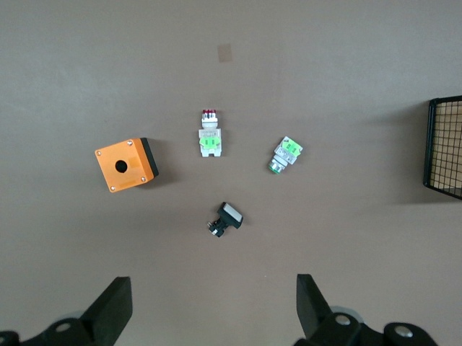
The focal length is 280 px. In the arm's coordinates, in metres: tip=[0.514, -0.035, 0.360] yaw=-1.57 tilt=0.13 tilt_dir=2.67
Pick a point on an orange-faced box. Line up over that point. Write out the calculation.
Orange-faced box: pixel (127, 163)
Where the gripper would land: (239, 168)
Offset right in the image ~ -0.185 m
Offset up in the image ~ 0.020 m
Image right, in the arm's axes = (cos(yaw), sin(yaw)) = (cos(-1.57), sin(-1.57)) = (0.001, -1.000)
Image up, in the arm's axes = (-sin(yaw), cos(yaw)) = (1.000, 0.001)
Move = offset right * image right + offset up * image up = -0.185 * (0.001, -1.000) + 0.020 * (1.000, 0.001) = (0.020, 0.185) m
Goal = tip + move = (0.514, -0.035) + (0.020, 0.185) = (0.534, 0.150) m
Distance to move = sqrt(0.020**2 + 0.185**2) = 0.186 m
Already lined up (within 0.02 m)? 0.186 >= 0.02, so no
